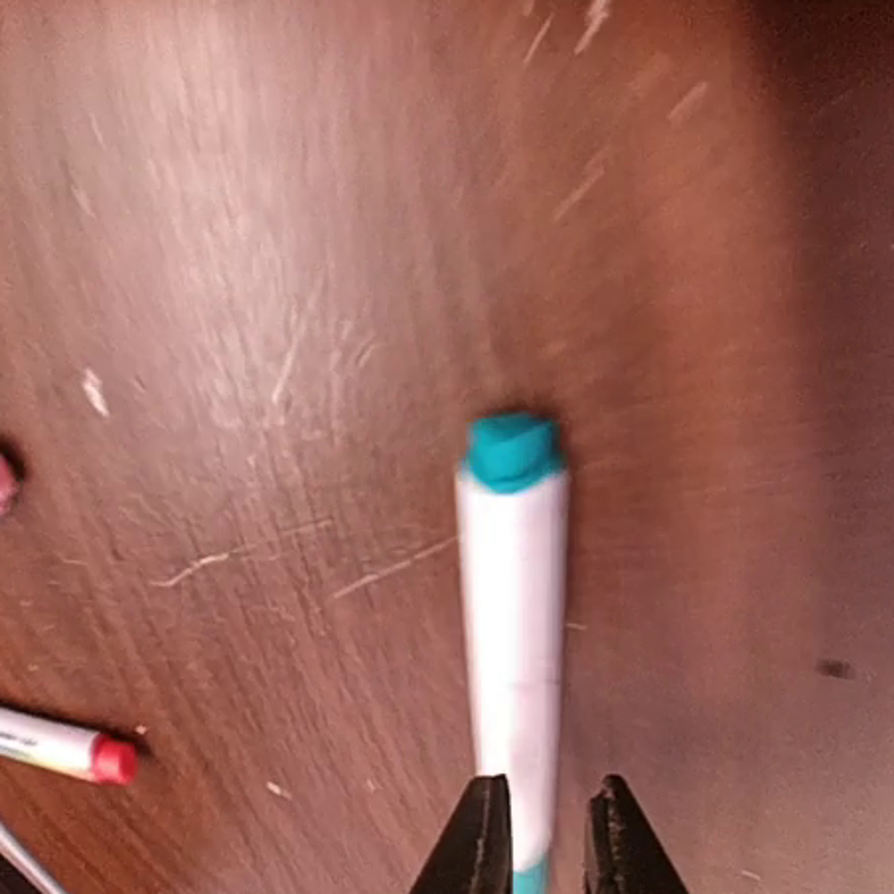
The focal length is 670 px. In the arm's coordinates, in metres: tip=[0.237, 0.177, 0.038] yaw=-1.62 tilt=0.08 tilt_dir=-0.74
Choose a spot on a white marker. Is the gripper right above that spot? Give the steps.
White marker: pixel (514, 480)
Going straight down, the gripper lands at: (542, 719)
Offset right in the image ≈ -0.003 m
Offset up in the image ≈ 0.048 m
Image right, in the arm's axes = (cos(yaw), sin(yaw)) = (cos(-1.62), sin(-1.62)) = (-0.049, -0.999)
Image up, in the arm's axes = (-sin(yaw), cos(yaw)) = (0.999, -0.049)
Move = offset right × image right + offset up × image up = -0.003 × (-0.049, -0.999) + 0.048 × (0.999, -0.049) = (0.048, 0.001) m
New position = tip + move = (0.237, 0.177) + (0.048, 0.001) = (0.285, 0.178) m
Length of the move = √(0.048² + 0.001²) = 0.048 m
Lined up (within 0.02 m)? 0.048 ≥ 0.02, so no
